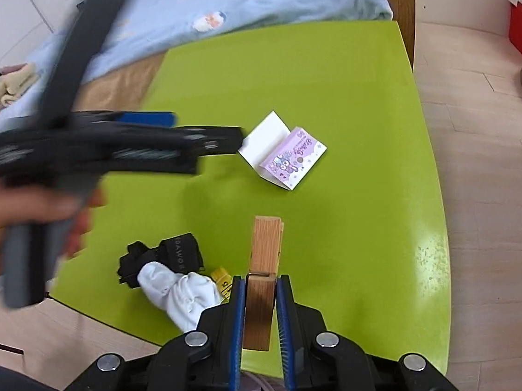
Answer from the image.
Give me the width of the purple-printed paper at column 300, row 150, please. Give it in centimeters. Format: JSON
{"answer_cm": 3.9}
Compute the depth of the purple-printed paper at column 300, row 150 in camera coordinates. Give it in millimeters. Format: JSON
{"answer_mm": 286}
